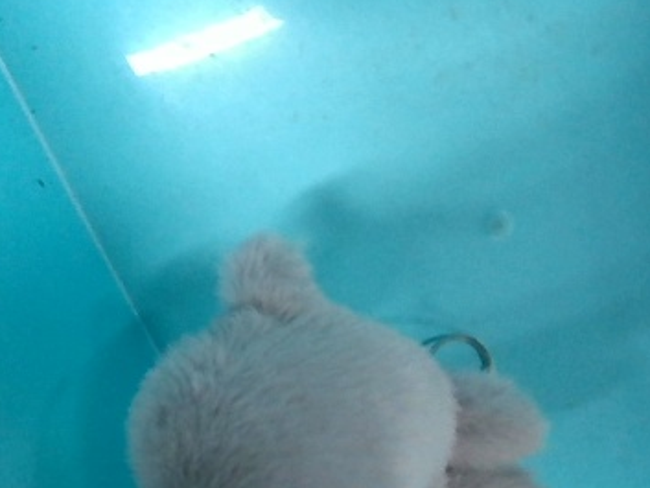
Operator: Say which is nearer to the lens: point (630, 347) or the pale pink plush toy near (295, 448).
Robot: The pale pink plush toy near (295, 448) is nearer.
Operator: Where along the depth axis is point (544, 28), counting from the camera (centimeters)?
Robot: 18.1 centimeters or so.
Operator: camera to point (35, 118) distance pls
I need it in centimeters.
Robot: Roughly 19.7 centimeters.
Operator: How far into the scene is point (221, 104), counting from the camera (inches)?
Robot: Close to 7.6 inches.
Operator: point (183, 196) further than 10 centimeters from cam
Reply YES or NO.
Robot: YES
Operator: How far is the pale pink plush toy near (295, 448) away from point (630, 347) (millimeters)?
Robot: They're about 126 millimeters apart.
